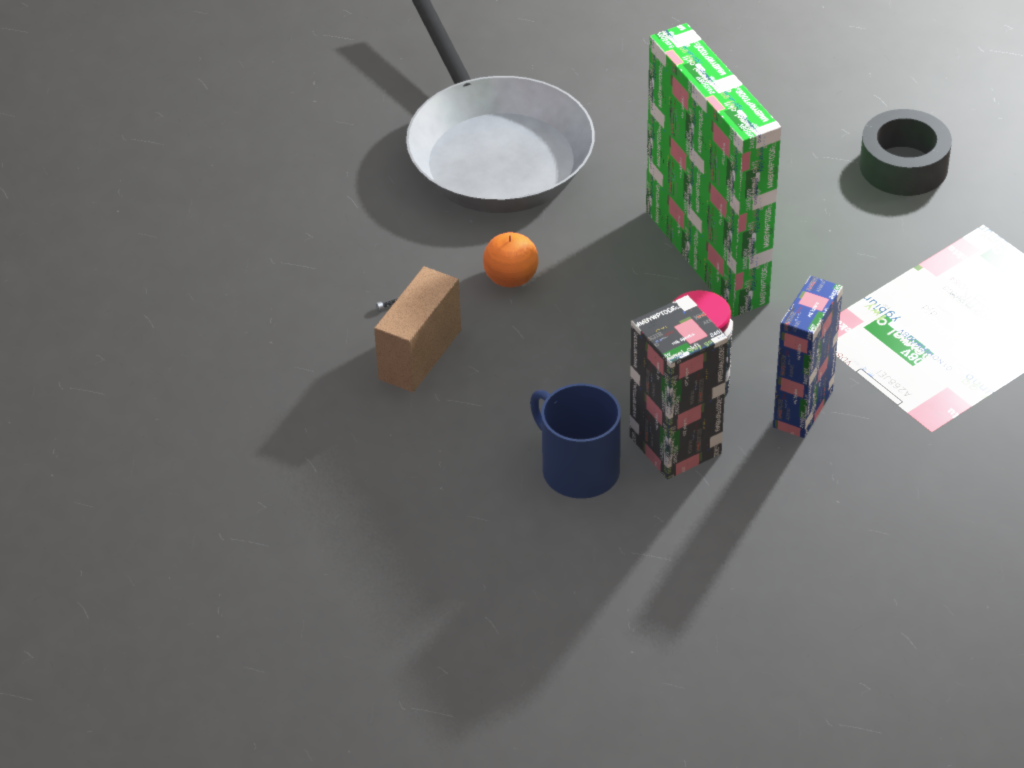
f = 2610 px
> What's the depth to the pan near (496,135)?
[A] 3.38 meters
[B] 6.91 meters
[A]
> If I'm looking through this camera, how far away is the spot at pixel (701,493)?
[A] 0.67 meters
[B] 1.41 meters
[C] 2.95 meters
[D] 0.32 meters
[C]
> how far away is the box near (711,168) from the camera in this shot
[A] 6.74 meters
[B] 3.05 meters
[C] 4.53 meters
[B]
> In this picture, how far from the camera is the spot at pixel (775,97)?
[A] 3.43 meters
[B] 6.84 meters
[A]
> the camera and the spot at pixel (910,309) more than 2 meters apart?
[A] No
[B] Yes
[B]
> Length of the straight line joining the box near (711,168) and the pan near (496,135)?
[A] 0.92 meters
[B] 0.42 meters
[B]
